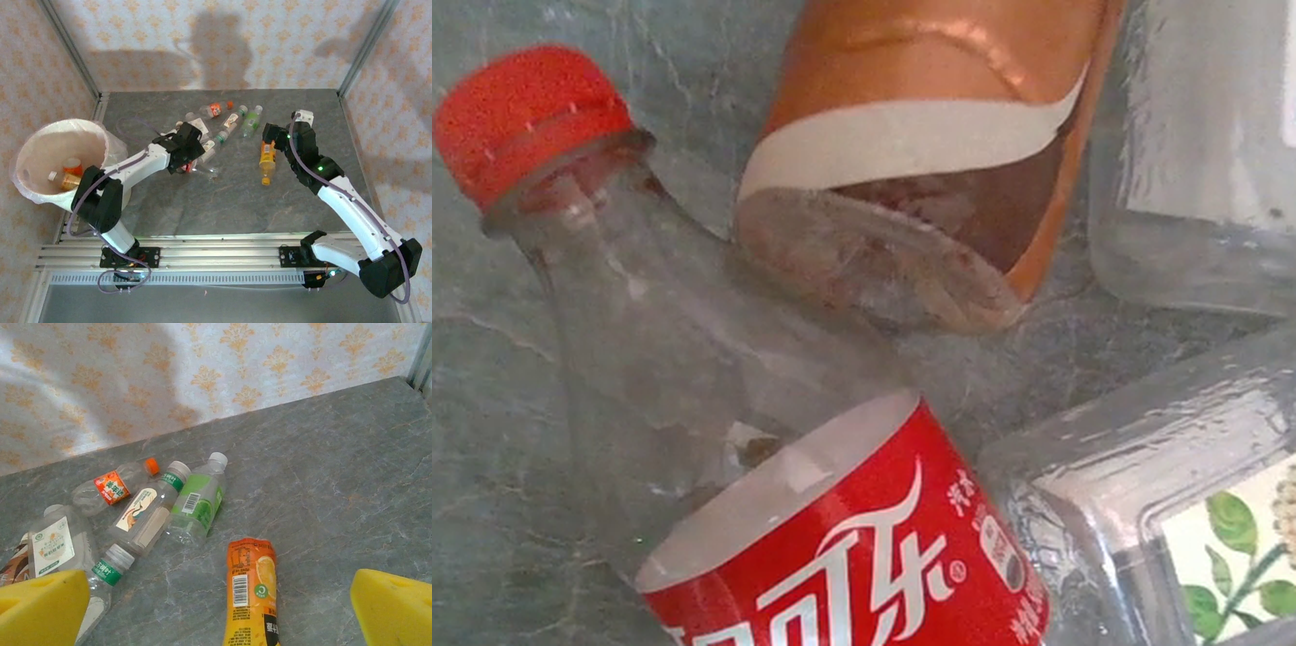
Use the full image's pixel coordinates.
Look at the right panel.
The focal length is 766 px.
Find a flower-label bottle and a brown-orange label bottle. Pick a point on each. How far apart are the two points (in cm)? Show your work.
Flower-label bottle: at (1277, 529), depth ≈ 13.8 cm
Brown-orange label bottle: at (932, 120), depth ≈ 11.3 cm
Offset in the image plane ≈ 9.1 cm
Depth offset = 13.8 - 11.3 = 2.5 cm
Total distance = sqrt(offset in the image plane^2 + depth offset^2) = sqrt(9.1^2 + 2.5^2) = 9.4 cm
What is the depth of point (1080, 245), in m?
0.190
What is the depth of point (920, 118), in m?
0.113
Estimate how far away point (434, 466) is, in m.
0.154
